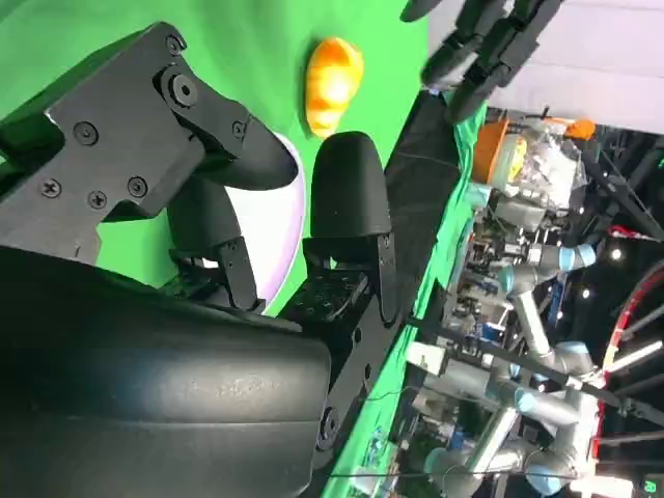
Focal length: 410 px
**Question:** Give me the depth of the point at (586, 427). Measure in cm. Reply in plain English.
**Answer:** It's 98.0 cm away.

**Question:** Give me the depth of the point at (30, 67). Measure in cm. Reply in plain English.
**Answer:** It's 17.7 cm away.

**Question:** Give me the depth of the point at (509, 40). Measure in cm. Reply in plain English.
**Answer:** It's 25.6 cm away.

**Question:** Give me the depth of the point at (50, 62). Measure in cm. Reply in plain English.
**Answer:** It's 18.4 cm away.

**Question:** Give me the depth of the point at (100, 37). Measure in cm. Reply in plain English.
**Answer:** It's 20.0 cm away.

**Question:** Give me the depth of the point at (392, 190). Measure in cm. Reply in plain English.
**Answer:** It's 79.4 cm away.

**Question:** Compute the norm of the vector from the point at (30, 67) to the point at (392, 190). Measure in cm. Reply in plain English.
**Answer:** Straight line: 66.6 cm.

